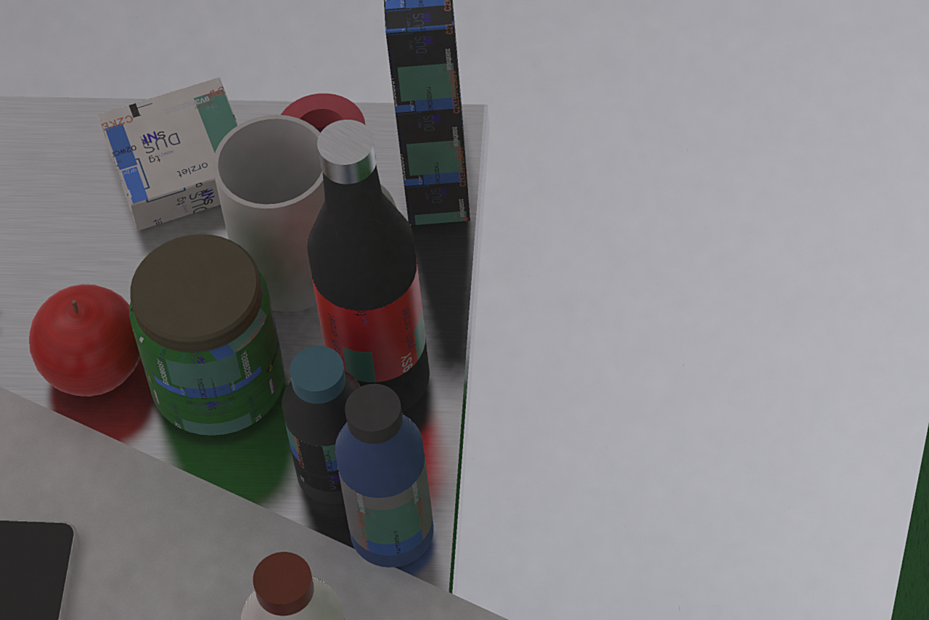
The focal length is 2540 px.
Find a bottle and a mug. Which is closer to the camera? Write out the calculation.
Bottle: pixel (384, 479), depth ≈ 138.2 cm
Mug: pixel (273, 176), depth ≈ 155.9 cm
Depths: 138.2 < 155.9
Closer to the camera: bottle
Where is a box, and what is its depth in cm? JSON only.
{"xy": [169, 150], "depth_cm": 160.5}
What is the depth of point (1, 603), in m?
1.45
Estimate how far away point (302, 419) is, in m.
1.42
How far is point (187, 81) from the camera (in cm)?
279.7
